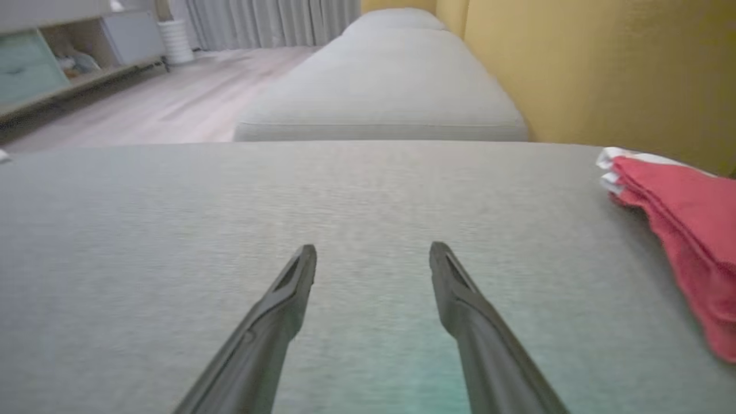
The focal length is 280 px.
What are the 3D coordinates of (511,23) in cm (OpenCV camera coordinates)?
(36.1, -52.3, 69.6)

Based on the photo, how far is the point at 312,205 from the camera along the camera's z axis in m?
0.223

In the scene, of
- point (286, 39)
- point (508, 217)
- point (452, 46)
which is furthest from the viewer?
point (286, 39)

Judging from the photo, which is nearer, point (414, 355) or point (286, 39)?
point (414, 355)

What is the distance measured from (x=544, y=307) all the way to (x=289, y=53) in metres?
3.401

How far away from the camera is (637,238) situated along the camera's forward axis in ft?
0.635

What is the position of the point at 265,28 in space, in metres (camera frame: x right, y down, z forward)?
(-1.158, -2.268, 3.119)

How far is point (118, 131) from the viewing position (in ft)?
4.769

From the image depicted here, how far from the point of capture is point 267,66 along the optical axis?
2.432 m

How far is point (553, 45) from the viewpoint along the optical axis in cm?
49.1

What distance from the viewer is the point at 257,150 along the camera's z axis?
312mm

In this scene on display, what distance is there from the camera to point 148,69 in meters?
2.655

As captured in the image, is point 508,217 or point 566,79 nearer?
point 508,217

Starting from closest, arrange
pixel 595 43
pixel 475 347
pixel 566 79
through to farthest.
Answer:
pixel 475 347 → pixel 595 43 → pixel 566 79

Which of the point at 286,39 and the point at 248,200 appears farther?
the point at 286,39

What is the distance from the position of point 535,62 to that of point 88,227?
28.79 inches

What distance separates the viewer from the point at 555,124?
0.487 m

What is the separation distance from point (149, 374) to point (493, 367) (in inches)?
6.07

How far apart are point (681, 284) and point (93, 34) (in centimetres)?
311.1

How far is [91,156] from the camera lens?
0.333 m

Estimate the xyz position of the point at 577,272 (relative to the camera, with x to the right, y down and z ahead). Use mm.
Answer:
(128, 26, 171)

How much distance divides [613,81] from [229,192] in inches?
20.55

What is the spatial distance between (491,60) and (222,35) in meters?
3.582
